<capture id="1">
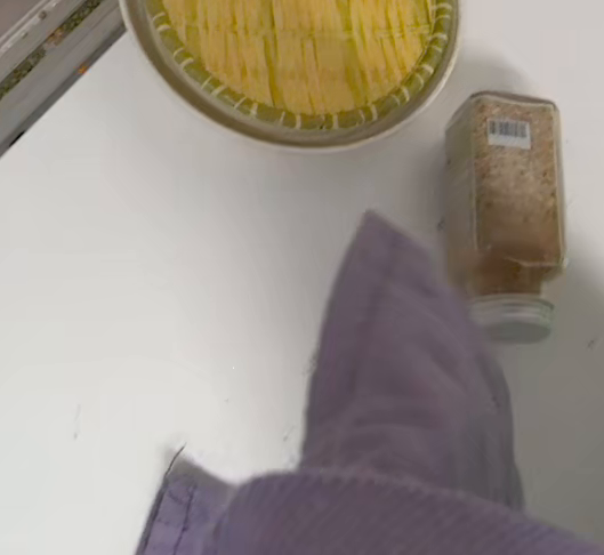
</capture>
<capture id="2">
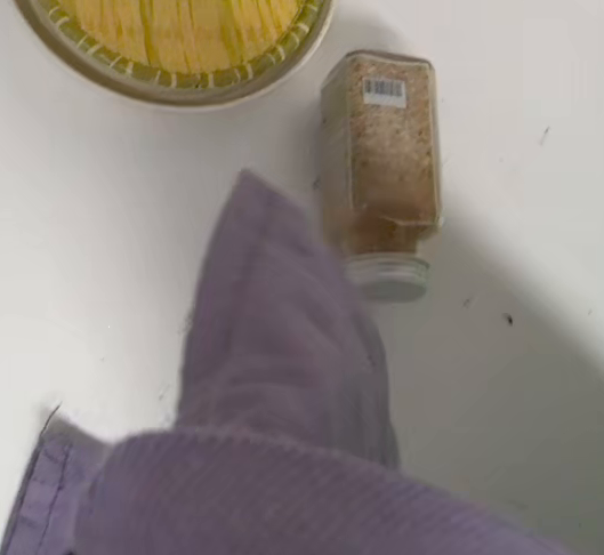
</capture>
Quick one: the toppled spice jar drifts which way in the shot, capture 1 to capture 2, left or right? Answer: left
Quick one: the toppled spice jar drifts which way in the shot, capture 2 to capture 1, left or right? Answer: right
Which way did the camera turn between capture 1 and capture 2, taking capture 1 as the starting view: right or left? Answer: right
